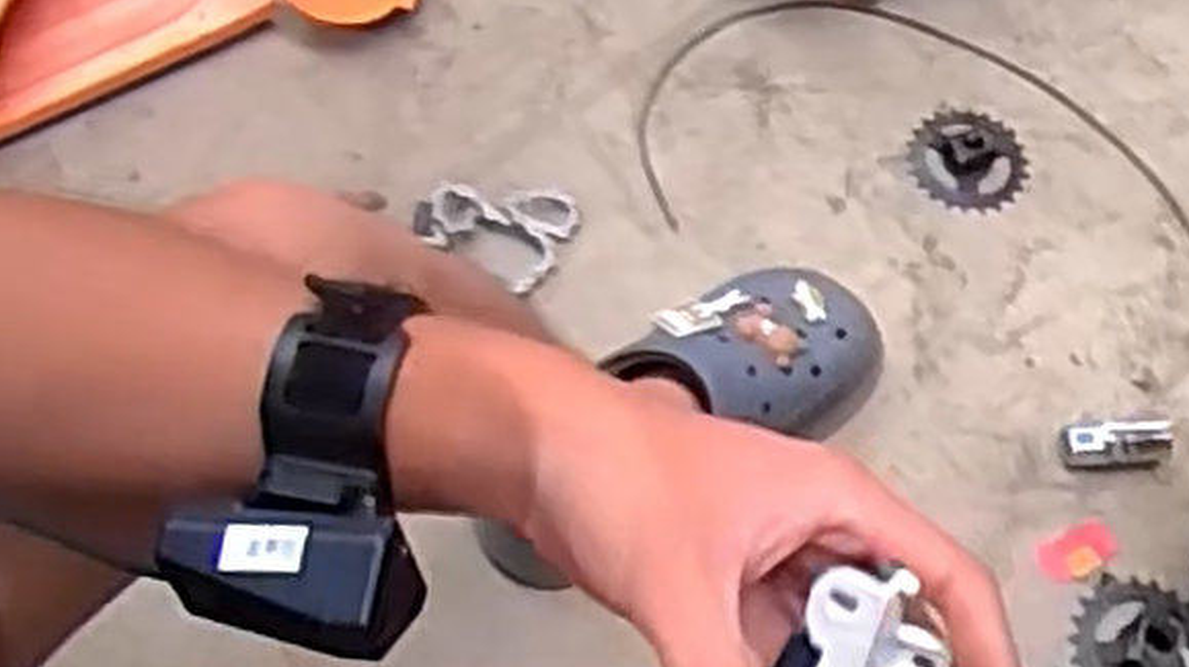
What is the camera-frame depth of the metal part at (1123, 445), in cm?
92.6
